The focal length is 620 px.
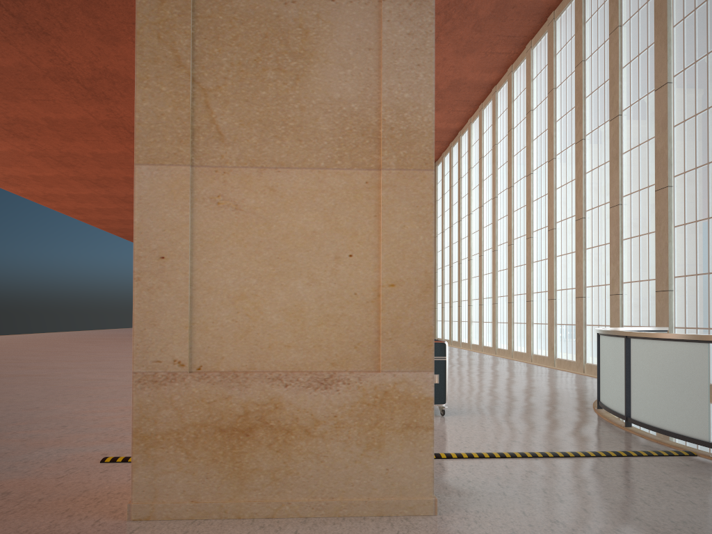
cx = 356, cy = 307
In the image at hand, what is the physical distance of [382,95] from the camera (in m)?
6.30

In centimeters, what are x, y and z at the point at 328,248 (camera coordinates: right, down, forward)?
(-28, -60, 627)

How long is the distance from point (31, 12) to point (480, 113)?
93.9 feet

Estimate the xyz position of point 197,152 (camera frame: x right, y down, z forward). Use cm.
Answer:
(-159, -156, 620)

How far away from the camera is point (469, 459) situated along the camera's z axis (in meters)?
8.73

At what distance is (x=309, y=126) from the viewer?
247 inches

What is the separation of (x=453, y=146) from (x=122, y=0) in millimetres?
30640

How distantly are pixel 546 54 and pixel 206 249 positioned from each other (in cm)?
3094

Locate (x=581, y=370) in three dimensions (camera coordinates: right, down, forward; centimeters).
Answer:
(1000, 282, 2728)

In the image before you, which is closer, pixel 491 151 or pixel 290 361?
pixel 290 361

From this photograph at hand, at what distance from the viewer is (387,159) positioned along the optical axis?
6.30m

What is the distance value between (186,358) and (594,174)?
2431cm

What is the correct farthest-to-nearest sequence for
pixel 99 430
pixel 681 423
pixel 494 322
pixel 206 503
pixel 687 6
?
pixel 494 322
pixel 687 6
pixel 99 430
pixel 681 423
pixel 206 503

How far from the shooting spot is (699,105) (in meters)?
19.2

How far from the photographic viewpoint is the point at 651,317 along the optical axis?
21.9m

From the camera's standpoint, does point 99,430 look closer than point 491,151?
Yes

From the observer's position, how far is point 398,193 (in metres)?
6.30

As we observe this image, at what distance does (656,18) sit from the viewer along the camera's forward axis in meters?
21.4

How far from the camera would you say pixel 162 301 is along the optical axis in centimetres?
613

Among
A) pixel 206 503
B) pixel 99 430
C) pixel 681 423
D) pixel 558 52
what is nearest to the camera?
pixel 206 503

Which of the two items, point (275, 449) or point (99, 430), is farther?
point (99, 430)

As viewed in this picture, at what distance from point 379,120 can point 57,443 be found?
23.7 ft

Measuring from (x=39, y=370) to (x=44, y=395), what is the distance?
837cm
